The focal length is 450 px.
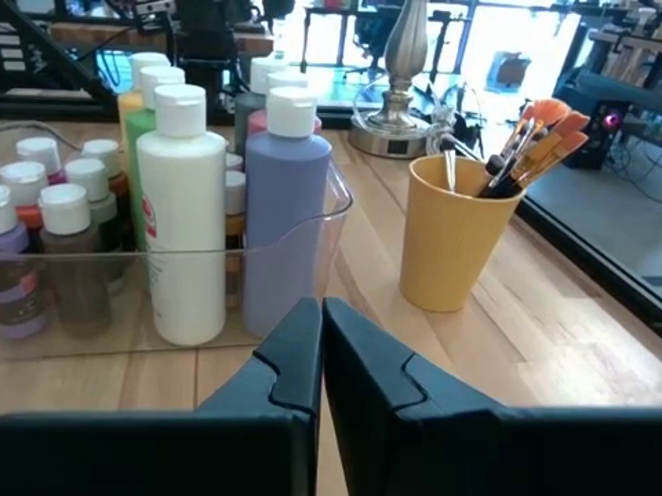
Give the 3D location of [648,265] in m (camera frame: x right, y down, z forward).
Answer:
(1.516, 0.082, 2.277)

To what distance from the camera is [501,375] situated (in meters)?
0.316

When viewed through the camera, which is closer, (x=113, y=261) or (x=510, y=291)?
(x=113, y=261)

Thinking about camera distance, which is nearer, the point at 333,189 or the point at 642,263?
the point at 333,189

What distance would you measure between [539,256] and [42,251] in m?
0.436

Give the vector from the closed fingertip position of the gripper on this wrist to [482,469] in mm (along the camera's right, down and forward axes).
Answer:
(14, 3, -68)

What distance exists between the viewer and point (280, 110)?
236 mm

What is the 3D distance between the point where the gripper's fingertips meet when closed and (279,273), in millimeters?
162

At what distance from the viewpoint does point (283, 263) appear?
0.265 meters

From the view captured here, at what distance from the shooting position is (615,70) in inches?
137.73

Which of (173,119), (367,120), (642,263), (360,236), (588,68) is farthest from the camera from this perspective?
(588,68)

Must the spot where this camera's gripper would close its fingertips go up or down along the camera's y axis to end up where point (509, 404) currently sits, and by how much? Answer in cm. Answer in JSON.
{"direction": "down", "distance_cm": 8.2}

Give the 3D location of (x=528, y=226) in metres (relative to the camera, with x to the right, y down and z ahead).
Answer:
(0.219, -0.024, 0.519)

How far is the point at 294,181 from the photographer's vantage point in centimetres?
24.5

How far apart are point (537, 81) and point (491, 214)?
4945 mm

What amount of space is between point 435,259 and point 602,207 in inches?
115.17

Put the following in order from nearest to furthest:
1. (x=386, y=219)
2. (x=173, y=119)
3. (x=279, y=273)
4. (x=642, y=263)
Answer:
(x=173, y=119), (x=279, y=273), (x=386, y=219), (x=642, y=263)

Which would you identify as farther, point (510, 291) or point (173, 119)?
point (510, 291)

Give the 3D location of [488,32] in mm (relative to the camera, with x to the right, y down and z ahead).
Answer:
(1554, -2144, 4540)

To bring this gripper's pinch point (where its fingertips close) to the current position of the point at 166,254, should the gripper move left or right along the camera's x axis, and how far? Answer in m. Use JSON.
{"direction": "left", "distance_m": 0.093}

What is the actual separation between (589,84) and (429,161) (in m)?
3.736

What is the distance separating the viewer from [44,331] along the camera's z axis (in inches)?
10.13

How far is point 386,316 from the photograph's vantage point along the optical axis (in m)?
0.354

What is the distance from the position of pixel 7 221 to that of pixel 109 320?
0.083m

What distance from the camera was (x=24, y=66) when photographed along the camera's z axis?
1.478 meters

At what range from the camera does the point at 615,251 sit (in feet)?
7.740

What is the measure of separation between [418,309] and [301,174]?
17.5 centimetres
